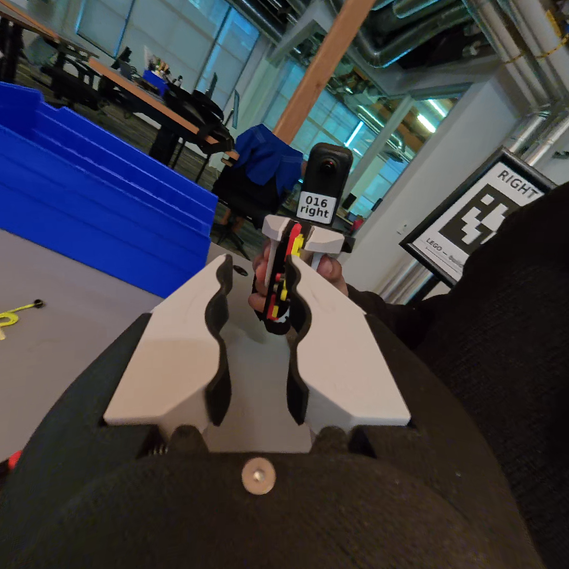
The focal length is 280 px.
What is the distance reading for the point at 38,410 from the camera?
16.7 cm

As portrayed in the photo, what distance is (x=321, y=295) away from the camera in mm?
104

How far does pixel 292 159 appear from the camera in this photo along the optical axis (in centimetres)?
248.1

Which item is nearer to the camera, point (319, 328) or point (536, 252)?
point (319, 328)

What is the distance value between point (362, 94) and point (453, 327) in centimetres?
579.2

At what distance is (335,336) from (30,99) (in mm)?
512

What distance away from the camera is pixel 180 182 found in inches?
17.68

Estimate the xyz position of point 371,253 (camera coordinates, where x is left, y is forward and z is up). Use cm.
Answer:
(-93.9, 317.8, 34.1)

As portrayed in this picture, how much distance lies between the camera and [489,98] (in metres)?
2.632

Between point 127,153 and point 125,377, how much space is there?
0.458m

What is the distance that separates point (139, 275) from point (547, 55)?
3.105 m

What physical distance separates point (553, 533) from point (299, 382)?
24.0 centimetres

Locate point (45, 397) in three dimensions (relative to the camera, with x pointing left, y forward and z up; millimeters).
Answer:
(158, 175, -74)

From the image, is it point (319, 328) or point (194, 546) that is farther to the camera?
point (319, 328)

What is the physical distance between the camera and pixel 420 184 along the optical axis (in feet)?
9.577

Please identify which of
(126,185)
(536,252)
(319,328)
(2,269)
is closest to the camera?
(319,328)

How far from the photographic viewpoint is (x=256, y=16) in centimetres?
473.1

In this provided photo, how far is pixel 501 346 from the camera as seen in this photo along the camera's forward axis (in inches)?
10.25

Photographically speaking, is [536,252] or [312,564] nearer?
[312,564]

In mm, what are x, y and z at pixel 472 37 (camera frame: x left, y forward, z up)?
(-1726, 2757, 2300)

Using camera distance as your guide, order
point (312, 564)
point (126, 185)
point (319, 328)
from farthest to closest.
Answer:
point (126, 185)
point (319, 328)
point (312, 564)

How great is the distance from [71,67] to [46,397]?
5.635 meters

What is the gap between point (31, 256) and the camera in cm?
26.1
